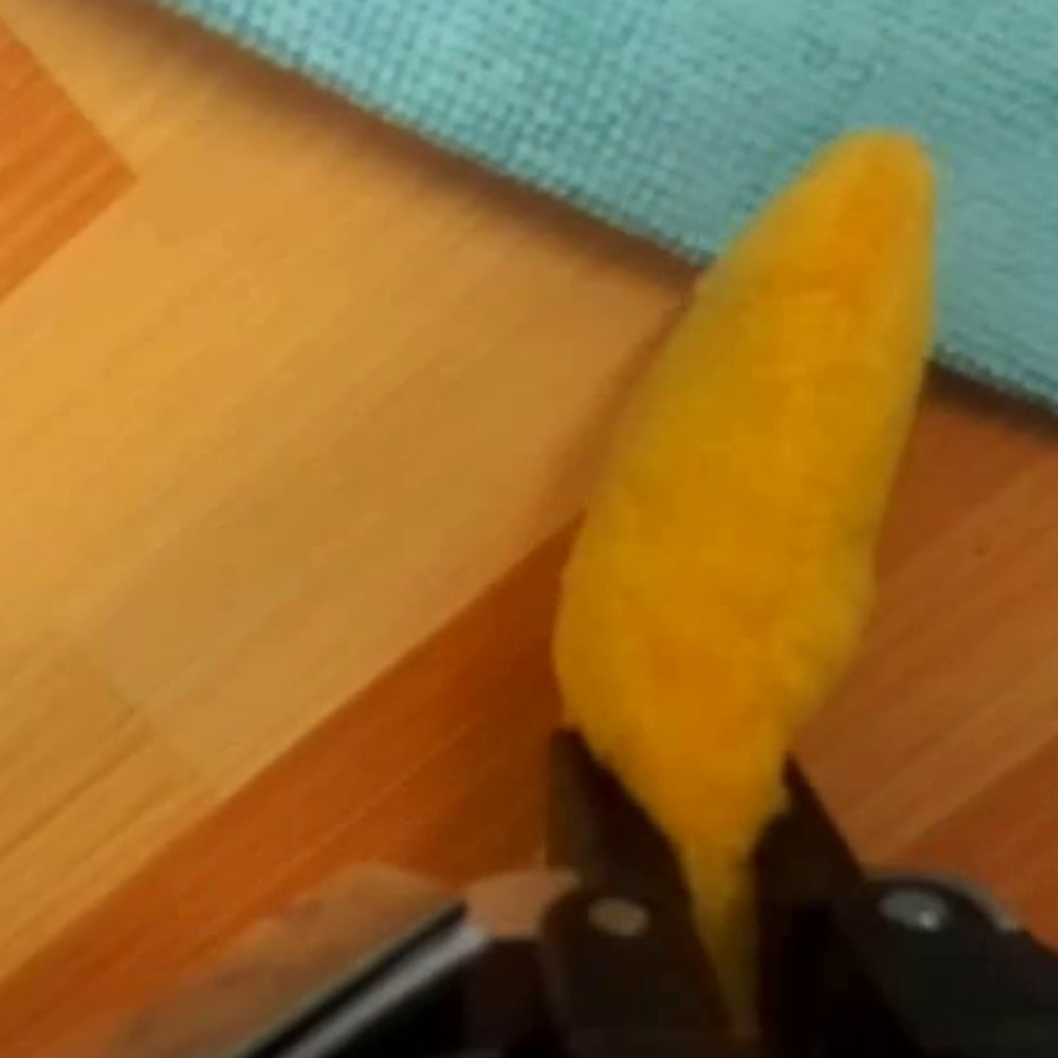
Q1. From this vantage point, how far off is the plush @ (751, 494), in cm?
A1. around 14.9 cm

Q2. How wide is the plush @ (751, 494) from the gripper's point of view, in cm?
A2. around 2.9 cm

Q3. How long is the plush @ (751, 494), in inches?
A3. around 2.6 in

